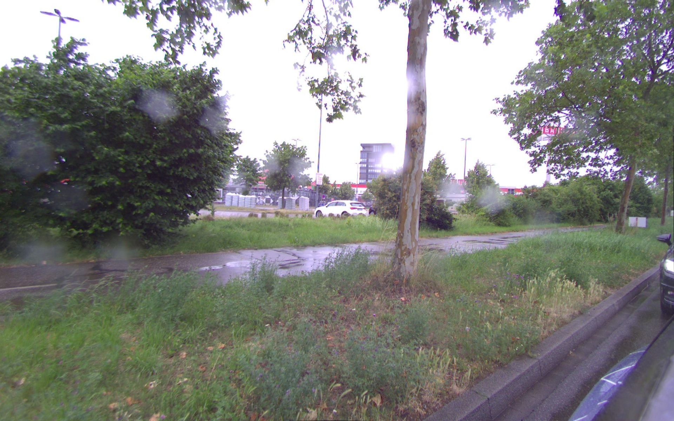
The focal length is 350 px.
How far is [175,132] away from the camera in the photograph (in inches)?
326

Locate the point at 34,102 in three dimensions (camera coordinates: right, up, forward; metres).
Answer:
(-6.17, 2.08, 7.20)

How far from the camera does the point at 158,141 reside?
8.37 metres

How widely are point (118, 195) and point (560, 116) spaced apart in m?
18.1

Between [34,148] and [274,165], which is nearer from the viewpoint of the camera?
[34,148]

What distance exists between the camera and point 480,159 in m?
37.9

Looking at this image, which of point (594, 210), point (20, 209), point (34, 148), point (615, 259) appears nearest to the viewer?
point (34, 148)

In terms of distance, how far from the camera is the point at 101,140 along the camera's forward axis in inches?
317

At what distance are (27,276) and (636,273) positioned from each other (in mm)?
11803

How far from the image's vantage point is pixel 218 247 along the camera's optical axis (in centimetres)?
982

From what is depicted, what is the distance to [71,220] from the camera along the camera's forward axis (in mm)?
7752

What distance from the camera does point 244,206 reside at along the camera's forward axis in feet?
132

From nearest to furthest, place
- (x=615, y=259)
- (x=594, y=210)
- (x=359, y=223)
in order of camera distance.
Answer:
(x=615, y=259) → (x=359, y=223) → (x=594, y=210)

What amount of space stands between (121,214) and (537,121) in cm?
1449

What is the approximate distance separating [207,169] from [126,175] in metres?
1.96

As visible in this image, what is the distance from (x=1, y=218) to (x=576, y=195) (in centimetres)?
3730

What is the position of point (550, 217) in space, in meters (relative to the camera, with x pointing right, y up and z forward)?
(19.23, -0.94, 30.66)

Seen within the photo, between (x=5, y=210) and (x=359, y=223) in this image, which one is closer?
(x=5, y=210)

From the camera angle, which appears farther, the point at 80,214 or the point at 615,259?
the point at 615,259

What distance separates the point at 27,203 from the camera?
8.03m

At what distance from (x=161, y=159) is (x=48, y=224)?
276cm

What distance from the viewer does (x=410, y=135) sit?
4990 mm

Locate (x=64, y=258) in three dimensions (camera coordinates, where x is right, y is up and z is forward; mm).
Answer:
(-5597, -1048, 7265)
